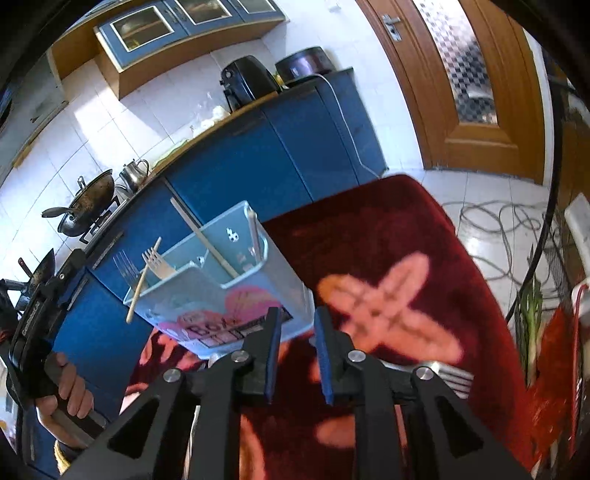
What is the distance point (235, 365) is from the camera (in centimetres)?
7.3

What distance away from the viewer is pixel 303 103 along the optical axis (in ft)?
2.892

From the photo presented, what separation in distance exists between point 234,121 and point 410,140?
111.9 cm

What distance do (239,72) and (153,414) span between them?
1.227m

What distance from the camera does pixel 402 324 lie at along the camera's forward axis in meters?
0.192

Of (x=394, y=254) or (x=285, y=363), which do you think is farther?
(x=394, y=254)

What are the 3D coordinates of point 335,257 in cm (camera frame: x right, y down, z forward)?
(5.4, 0.2, 30.6)

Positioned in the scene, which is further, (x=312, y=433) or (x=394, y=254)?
(x=394, y=254)

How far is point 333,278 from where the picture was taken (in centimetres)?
27.9

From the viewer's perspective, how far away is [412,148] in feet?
4.034

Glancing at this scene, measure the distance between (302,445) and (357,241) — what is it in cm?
25.8

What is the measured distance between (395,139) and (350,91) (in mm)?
440

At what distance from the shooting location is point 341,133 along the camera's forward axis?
1.091m

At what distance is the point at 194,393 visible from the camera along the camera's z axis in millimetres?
62

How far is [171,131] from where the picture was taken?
0.950 m

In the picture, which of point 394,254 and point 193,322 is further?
point 394,254

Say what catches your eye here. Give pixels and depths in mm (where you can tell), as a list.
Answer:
- wooden chopstick [142, 280]: 211 mm
- red floral cloth [387, 258]: 260 mm
- metal fork [124, 267]
- metal handle [253, 236]
- wooden fork [159, 261]: 228 mm
- pale blue caddy [221, 291]: 193 mm

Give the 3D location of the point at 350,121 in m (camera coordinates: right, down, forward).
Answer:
(0.321, -0.781, 1.122)
